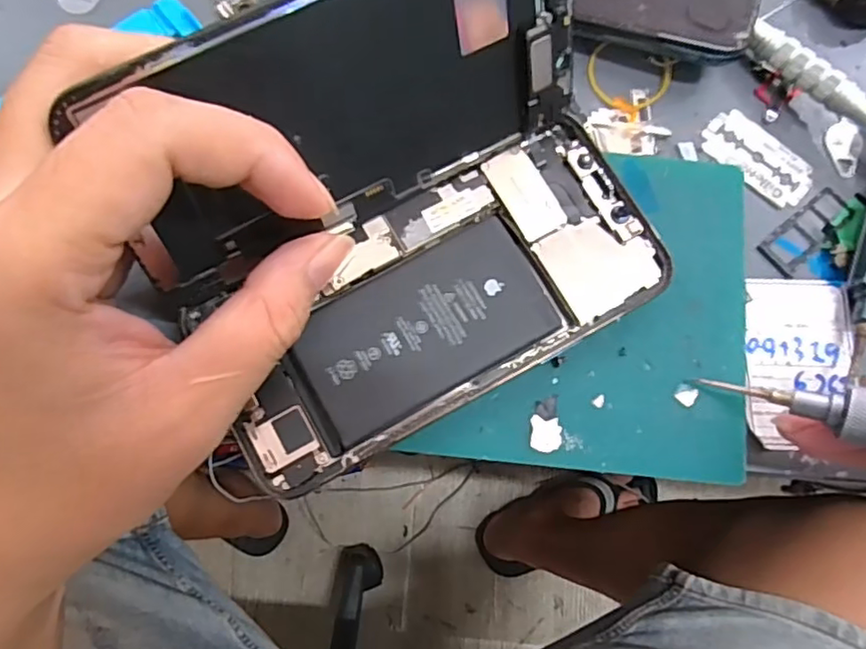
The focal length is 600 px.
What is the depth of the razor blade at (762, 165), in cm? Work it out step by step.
Edge pixels: (709, 122), (807, 195)
Actual size ~ 4.6 cm
Size in pixels = sqrt((807 - 709)**2 + (195 - 122)**2) = 122 px
Distance from the camera = focal length * actual size / size in pixels = 600 * 4.6 / 122 = 22.6 cm
